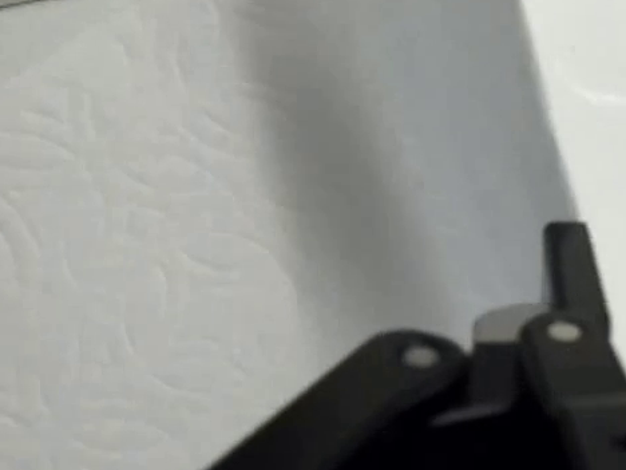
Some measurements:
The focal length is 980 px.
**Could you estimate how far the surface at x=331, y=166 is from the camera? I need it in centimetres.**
Depth: 28.6 cm.

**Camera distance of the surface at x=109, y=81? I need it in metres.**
0.270 m or so.

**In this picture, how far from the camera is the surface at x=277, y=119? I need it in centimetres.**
Roughly 28.1 cm from the viewpoint.

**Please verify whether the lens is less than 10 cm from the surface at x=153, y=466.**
no

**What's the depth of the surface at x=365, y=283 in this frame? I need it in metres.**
I'd estimate 0.296 m.

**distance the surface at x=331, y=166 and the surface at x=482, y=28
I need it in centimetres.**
It comes to 6.1 cm.

